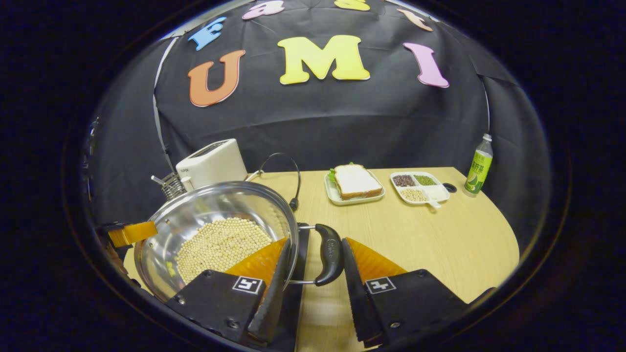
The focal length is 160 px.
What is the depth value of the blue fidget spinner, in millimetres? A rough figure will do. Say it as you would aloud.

Not in this picture.

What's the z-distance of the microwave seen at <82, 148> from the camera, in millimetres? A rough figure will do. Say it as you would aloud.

Can't see any microwave.

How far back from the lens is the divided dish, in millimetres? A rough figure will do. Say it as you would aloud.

Three hundred eighty millimetres.

